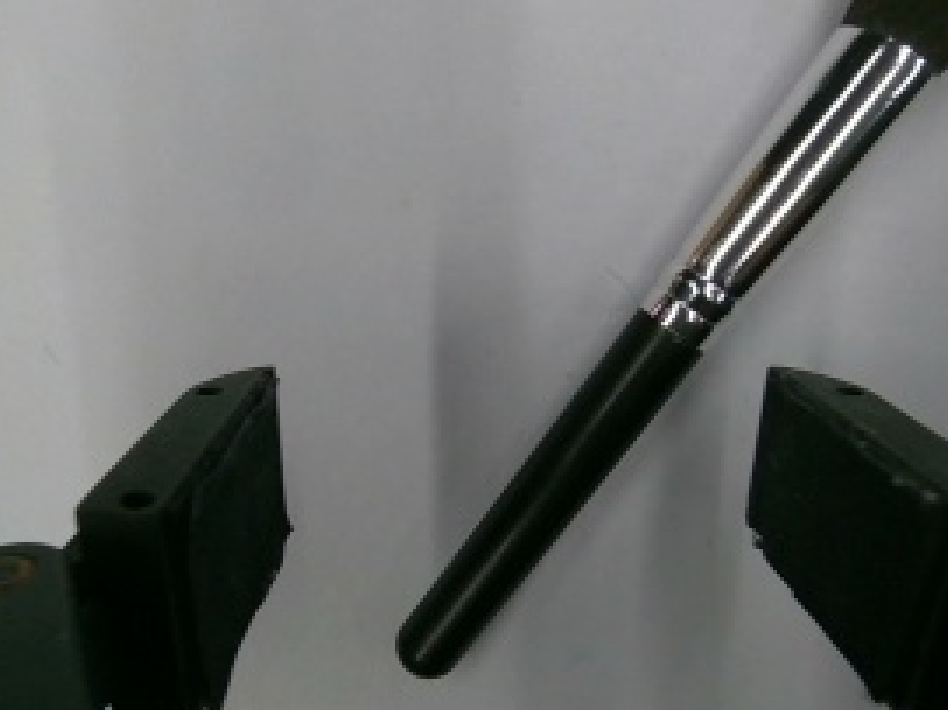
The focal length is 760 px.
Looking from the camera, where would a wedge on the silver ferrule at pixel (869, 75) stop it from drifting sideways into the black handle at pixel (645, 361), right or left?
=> Left
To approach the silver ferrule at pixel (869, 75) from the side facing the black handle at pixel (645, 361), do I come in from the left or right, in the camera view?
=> Left
